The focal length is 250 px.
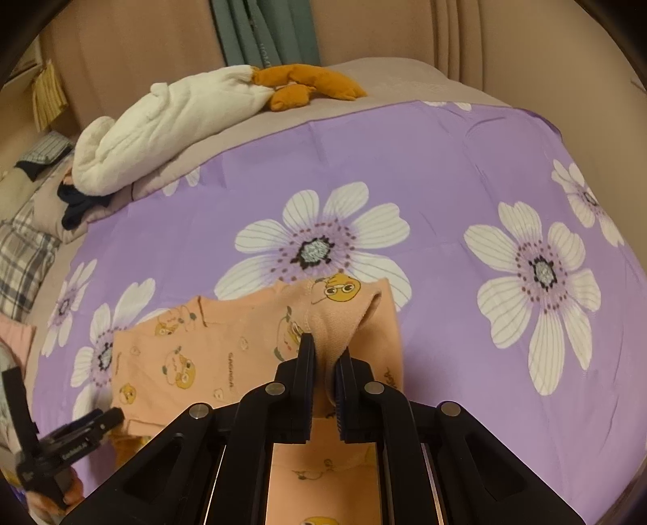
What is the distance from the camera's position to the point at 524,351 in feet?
0.581

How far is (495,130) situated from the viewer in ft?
1.137

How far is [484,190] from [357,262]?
245 mm

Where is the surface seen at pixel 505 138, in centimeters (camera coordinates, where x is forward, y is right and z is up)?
(34.2, 36.6, 27.9)

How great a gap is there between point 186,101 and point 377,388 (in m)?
0.612

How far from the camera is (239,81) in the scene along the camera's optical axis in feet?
1.454

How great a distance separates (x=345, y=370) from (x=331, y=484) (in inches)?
5.49

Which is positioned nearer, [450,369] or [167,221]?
[450,369]

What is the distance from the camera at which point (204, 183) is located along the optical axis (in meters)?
0.443

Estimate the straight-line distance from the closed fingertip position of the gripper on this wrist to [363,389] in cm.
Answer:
5.5

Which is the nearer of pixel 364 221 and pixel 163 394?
pixel 163 394

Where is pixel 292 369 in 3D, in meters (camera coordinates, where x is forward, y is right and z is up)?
(0.090, -0.012, -0.035)

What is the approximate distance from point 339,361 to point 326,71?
27.13 inches

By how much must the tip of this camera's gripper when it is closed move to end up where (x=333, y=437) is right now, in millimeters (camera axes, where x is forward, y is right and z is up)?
(35, 7, -87)

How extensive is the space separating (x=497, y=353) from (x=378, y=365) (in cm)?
11.9

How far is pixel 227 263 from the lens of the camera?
0.311 meters

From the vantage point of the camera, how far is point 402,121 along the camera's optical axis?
0.370m

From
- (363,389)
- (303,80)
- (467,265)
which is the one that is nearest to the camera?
(363,389)

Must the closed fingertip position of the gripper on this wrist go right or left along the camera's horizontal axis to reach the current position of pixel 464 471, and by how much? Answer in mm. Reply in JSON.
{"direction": "right", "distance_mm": 34}

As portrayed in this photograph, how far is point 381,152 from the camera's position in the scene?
0.375 m

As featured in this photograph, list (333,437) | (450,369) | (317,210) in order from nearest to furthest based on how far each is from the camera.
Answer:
(333,437) → (450,369) → (317,210)

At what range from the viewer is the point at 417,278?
0.818ft

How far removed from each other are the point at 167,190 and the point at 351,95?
0.507 meters

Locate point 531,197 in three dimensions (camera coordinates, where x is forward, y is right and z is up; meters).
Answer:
(0.290, 0.344, 0.133)

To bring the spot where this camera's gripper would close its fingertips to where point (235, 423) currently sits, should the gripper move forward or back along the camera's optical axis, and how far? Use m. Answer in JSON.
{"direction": "back", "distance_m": 0.071}

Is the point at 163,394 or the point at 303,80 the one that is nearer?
the point at 163,394

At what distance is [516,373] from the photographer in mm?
168
